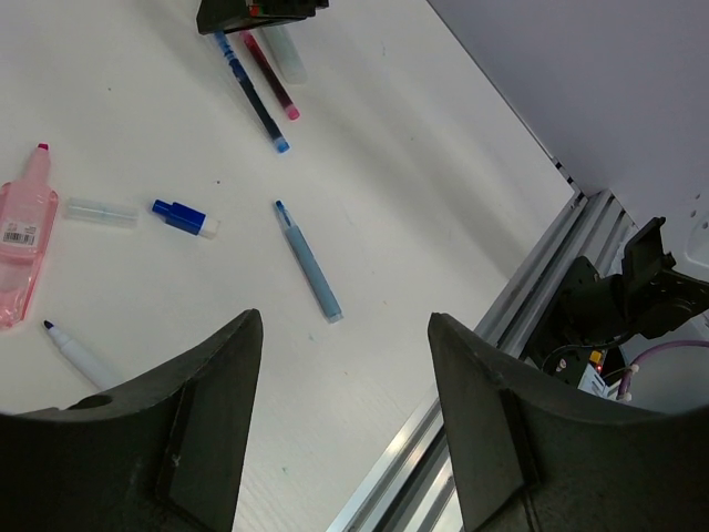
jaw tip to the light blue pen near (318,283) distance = 0.181m
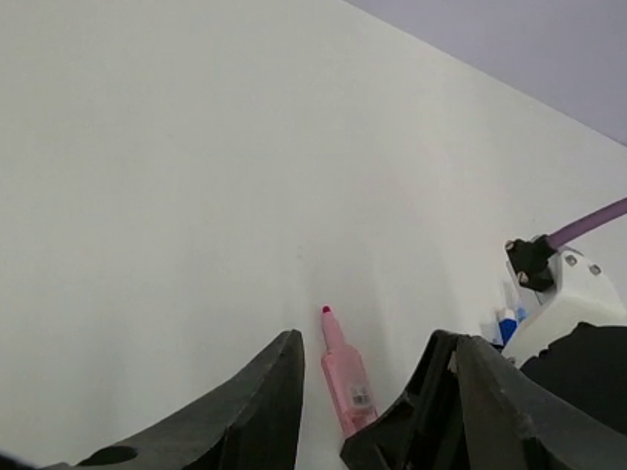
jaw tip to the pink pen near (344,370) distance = 0.228m
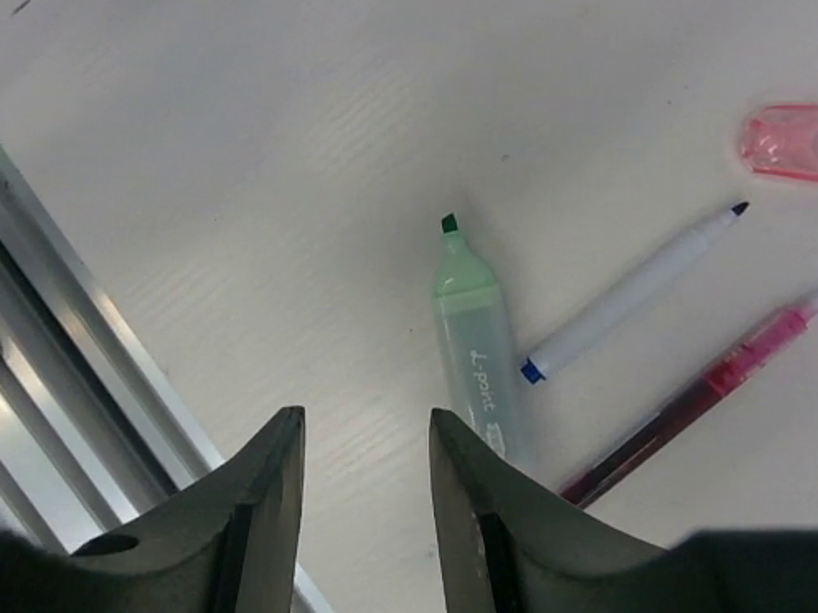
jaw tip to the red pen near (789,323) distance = 0.148m
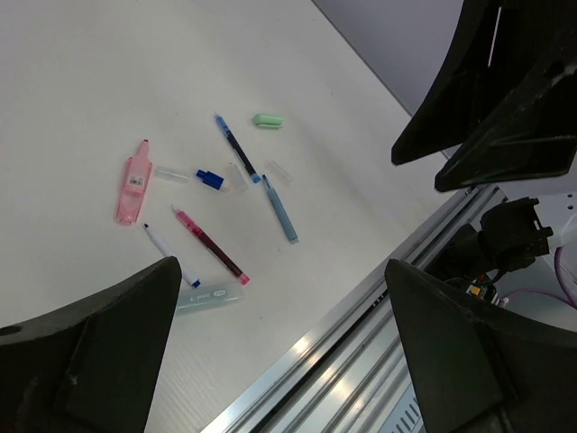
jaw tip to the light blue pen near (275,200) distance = 0.324m
